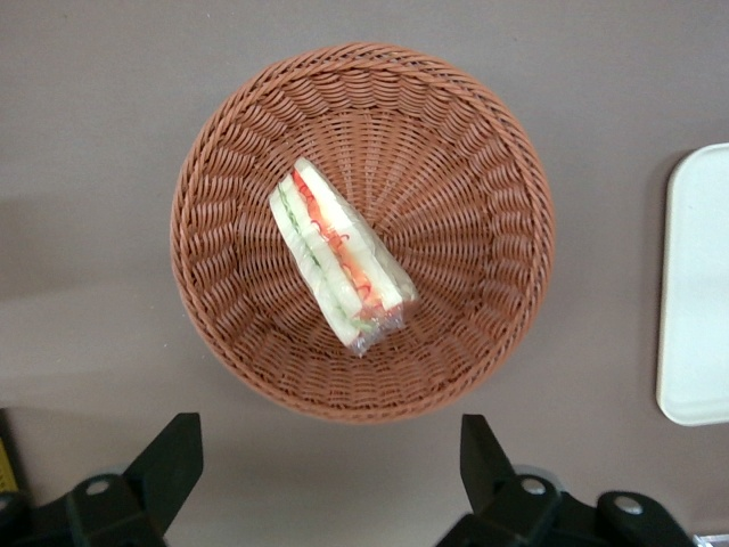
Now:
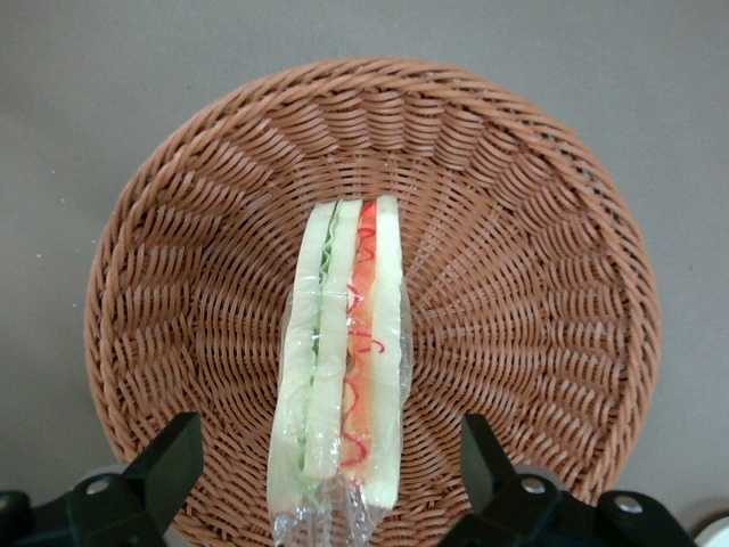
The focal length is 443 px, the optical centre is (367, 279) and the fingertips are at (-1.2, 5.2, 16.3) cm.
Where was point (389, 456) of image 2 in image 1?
[381, 279]
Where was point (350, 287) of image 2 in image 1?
[312, 221]
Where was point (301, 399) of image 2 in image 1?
[326, 290]
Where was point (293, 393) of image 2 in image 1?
[319, 290]
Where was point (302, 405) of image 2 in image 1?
[328, 292]
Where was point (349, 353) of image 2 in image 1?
[335, 253]
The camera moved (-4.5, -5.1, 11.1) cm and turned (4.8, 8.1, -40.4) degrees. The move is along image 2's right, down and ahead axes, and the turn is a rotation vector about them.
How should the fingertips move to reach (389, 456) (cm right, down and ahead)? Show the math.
In image 1: (381, 279)
Lens distortion: small
With the camera's turn undone = (381, 279) rotated by (-4.8, -8.1, 40.4) degrees = (307, 301)
Disparity in y = 301 - 456 = -155 px
Pixels from centre = 301 - 279 = 22 px
Depth = (focal length * move down - pixels from centre * move ahead) / disparity = (443 * (-5.1) - 22 * 11.1) / (-155) = (-2259.3 - 244.2) / (-155) = -2503.5 / (-155) = 16.2 cm
Right of the camera = (x - centre x) * depth / focal length = (389 - 367) * 16.2 / 443 = 0.8 cm
Down from the camera = (y - centre y) * depth / focal length = (456 - 279) * 16.2 / 443 = 6.5 cm
From the fingertips = (right, down, depth) - fingertips = (0.8, 6.5, 16.2) - (-1.2, 5.2, 16.3) = (2.0, 1.3, -0.1) cm
Between the fingers? maybe
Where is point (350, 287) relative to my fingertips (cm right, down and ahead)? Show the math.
In image 1: (312, 221)
Lens distortion: small
With the camera's turn undone = (312, 221) rotated by (-4.8, -8.1, 40.4) degrees = (292, 211)
Disparity in y = 211 - 287 = -76 px
Pixels from centre = 211 - 279 = -68 px
Depth = (focal length * move down - pixels from centre * move ahead) / disparity = (443 * (-5.1) - (-68) * 11.1) / (-76) = (-2259.3 - (-754.8)) / (-76) = -1504.5 / (-76) = 19.8 cm
Right of the camera = (x - centre x) * depth / focal length = (350 - 367) * 19.8 / 443 = -0.8 cm
Down from the camera = (y - centre y) * depth / focal length = (287 - 279) * 19.8 / 443 = 0.4 cm
From the fingertips = (right, down, depth) - fingertips = (-0.8, 0.4, 19.8) - (-1.2, 5.2, 16.3) = (0.4, -4.8, 3.5) cm
Between the fingers? no
